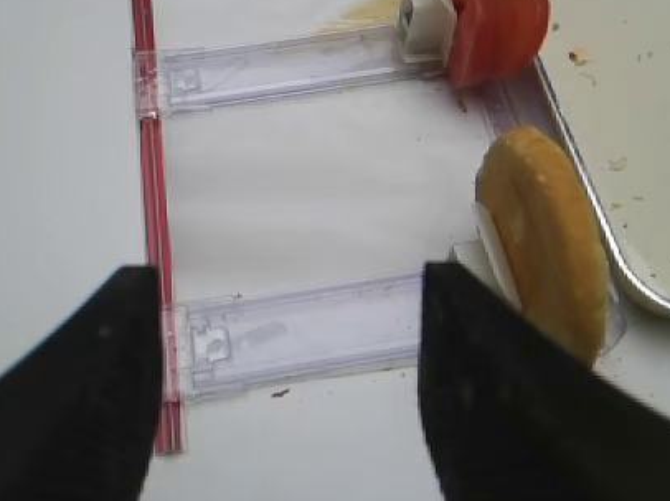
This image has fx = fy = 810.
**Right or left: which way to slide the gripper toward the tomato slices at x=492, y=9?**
right

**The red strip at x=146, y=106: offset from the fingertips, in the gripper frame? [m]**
0.067 m to the left, 0.062 m down and 0.275 m forward

